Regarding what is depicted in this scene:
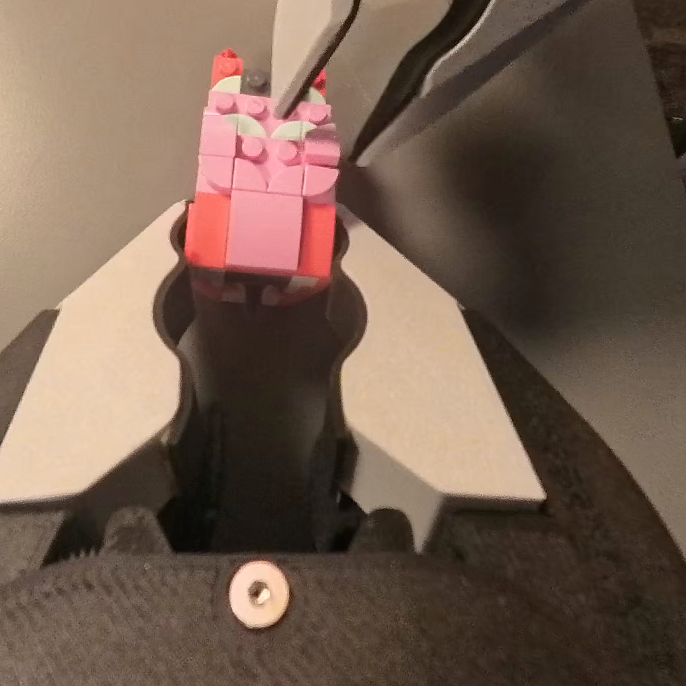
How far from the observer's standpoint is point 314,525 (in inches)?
5.68

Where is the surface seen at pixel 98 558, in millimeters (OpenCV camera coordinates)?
(-27, 23, 54)

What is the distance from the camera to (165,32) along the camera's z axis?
0.148 metres

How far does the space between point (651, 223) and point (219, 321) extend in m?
0.161

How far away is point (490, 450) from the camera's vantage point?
7.7cm

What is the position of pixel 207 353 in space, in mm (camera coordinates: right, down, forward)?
(-41, 2, 141)

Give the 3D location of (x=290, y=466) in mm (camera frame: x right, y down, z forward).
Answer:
(-17, 33, 144)

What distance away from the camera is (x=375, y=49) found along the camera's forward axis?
0.172 metres

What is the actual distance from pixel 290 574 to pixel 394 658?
0.012 m

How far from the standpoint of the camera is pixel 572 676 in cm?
5.5

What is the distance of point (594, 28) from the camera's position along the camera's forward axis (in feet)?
0.669

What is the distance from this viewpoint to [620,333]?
18.3 centimetres

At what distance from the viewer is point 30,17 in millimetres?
134

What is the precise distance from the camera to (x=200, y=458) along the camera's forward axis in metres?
0.137
